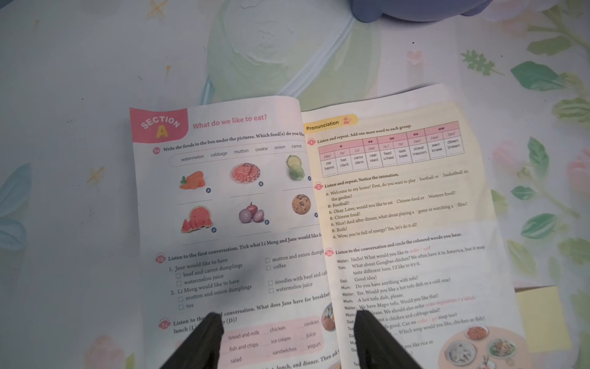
(1) How far in the gripper's pointing direction does the book at [399, 207] lie beyond the fingertips?
(1) 0.048m (2) 0.105m
Solution: 2
(2) Left or right of the gripper: the book at [399, 207]?
(1) right (2) left
Solution: 1
